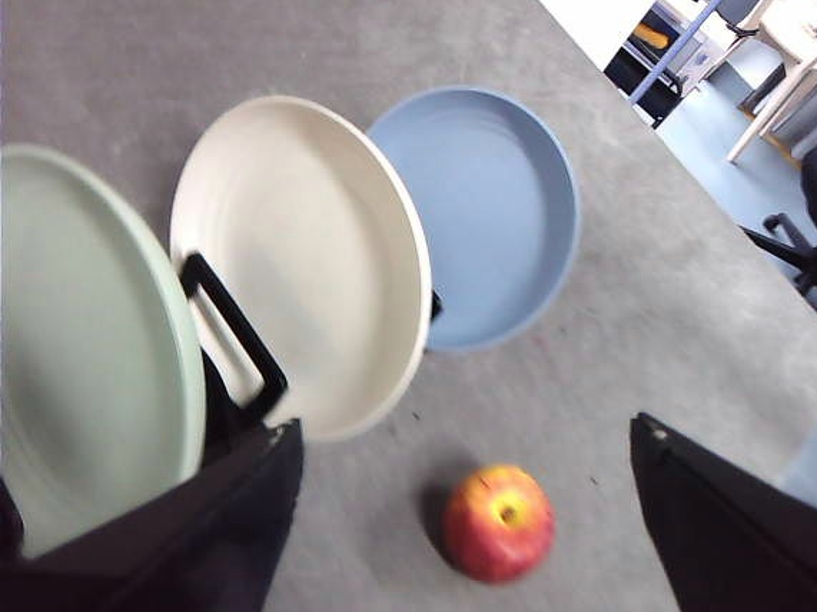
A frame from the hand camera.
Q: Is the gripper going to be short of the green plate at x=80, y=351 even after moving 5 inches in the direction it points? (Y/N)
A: Y
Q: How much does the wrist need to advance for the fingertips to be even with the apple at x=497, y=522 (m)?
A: 0.231 meters
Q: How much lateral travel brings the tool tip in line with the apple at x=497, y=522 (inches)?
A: 0.7 inches right
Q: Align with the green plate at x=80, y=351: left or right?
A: left
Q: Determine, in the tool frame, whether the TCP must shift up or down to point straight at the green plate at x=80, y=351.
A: down
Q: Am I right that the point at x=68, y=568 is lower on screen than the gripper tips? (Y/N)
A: Y
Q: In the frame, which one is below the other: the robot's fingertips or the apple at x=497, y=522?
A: the apple at x=497, y=522
